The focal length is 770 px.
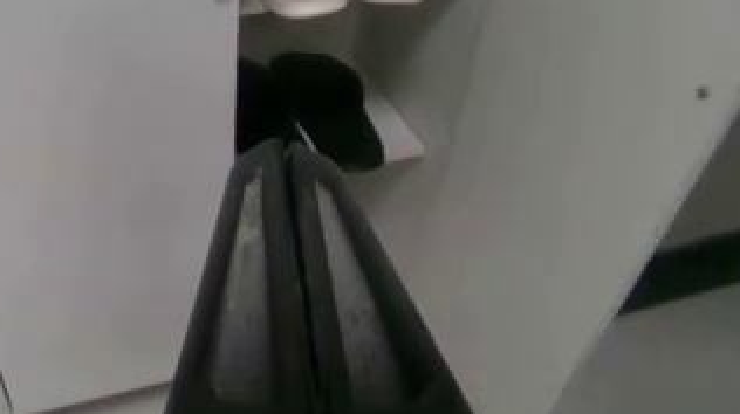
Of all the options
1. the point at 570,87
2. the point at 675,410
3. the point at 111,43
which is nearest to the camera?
the point at 111,43

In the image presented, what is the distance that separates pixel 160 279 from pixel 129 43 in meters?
0.251

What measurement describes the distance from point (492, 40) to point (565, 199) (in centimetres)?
14.7

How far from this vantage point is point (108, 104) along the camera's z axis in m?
0.523

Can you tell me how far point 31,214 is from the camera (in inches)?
21.87

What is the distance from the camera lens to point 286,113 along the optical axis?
808mm

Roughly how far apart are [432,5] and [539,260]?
257 mm

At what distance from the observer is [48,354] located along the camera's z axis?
67.2cm

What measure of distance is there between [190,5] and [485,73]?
0.294 metres

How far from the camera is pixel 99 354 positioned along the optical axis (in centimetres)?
70.6

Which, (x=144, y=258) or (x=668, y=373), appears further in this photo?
(x=668, y=373)

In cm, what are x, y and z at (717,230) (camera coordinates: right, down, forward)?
(43.3, 2.9, 108.0)

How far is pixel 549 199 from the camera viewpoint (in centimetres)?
66.3

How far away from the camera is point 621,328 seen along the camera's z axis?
113.0 cm

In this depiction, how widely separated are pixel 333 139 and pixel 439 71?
121mm

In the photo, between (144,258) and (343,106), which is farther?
(343,106)

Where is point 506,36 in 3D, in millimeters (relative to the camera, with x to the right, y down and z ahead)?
(108, -140, 660)

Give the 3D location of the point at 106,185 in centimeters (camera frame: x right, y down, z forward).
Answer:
(-20.4, -1.6, 57.2)

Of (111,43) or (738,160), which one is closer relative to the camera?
(111,43)

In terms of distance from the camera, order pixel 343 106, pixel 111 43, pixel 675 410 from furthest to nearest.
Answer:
pixel 675 410
pixel 343 106
pixel 111 43

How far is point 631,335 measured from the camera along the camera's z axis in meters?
1.134

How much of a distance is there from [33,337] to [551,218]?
1.495 ft

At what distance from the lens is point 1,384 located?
2.193ft
